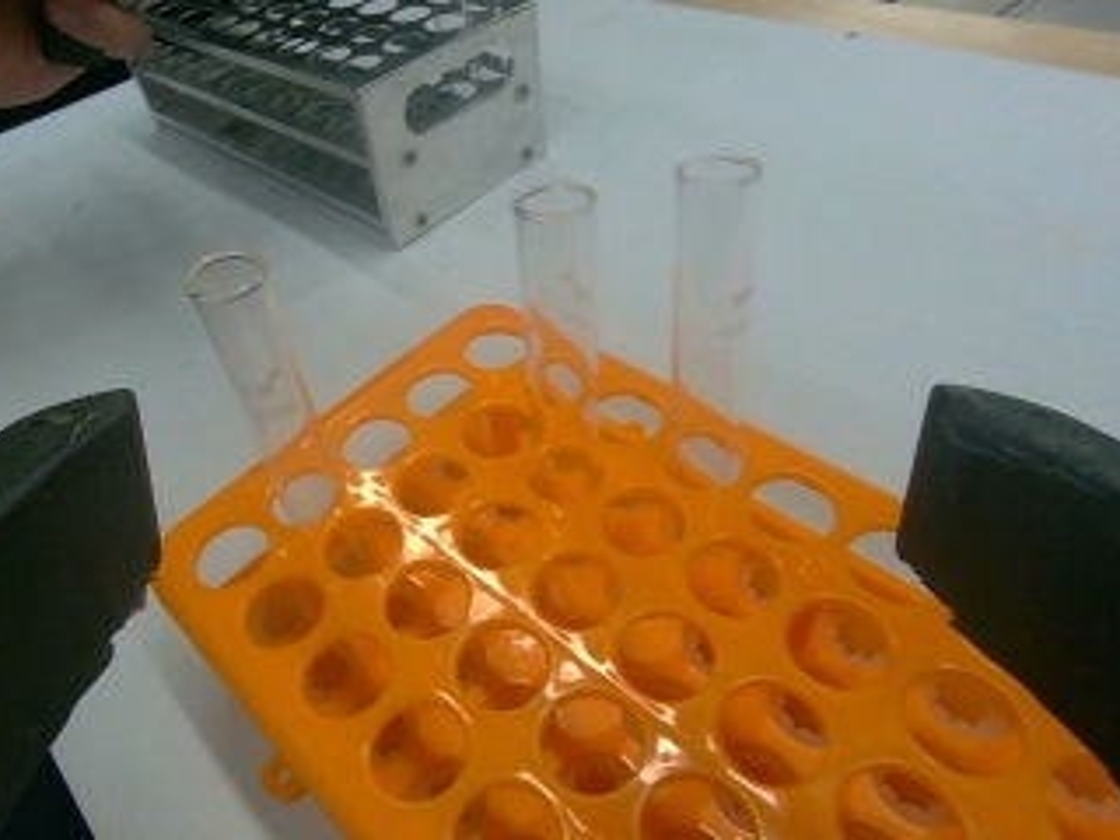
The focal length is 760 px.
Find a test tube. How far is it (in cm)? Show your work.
Position in the image: (229, 288)
Endpoints: (238, 398), (300, 373)
Span in pixels = √((300 - 238)² + (398 - 373)²) = 67 px
Actual span ≈ 1.3 cm
Distance from the camera = focal length · actual span / span in pixels = 760 · 1.3 / 67 = 14.7 cm
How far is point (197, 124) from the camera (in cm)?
43.9
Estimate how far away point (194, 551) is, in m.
0.180
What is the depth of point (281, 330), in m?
0.146
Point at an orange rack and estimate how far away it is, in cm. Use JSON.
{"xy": [635, 659], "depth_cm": 14.8}
